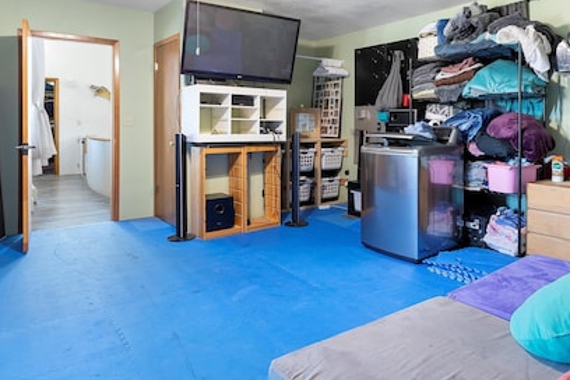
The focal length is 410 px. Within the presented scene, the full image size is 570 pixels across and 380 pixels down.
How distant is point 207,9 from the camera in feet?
13.0

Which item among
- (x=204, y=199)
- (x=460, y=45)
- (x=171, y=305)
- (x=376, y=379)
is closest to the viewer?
(x=376, y=379)

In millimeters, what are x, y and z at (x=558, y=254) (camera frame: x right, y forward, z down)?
(2180, 3089, 520)

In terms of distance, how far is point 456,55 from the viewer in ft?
12.1

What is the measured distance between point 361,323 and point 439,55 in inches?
108

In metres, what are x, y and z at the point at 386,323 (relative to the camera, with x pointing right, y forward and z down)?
(0.38, 1.54, 0.49)

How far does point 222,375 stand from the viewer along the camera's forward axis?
2.02 meters

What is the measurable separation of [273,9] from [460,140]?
8.71ft

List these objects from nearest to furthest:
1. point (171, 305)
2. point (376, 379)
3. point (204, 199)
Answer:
point (376, 379), point (171, 305), point (204, 199)

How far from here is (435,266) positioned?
332 cm

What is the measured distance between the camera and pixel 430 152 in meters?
3.42

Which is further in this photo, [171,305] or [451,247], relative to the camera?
[451,247]

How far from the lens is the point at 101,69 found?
9.37 meters

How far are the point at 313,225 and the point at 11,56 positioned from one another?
3.62 metres

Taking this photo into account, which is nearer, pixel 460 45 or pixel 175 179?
pixel 460 45

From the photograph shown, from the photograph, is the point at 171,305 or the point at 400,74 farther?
the point at 400,74

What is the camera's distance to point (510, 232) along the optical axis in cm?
347

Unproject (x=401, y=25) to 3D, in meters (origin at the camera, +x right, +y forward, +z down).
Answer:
(1.49, 4.95, -2.09)

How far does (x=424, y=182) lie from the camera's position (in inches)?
134

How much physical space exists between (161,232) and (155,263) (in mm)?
1041

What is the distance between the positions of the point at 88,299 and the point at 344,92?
4275mm

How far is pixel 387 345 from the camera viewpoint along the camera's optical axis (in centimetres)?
137

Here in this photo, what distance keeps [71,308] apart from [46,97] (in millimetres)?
8171
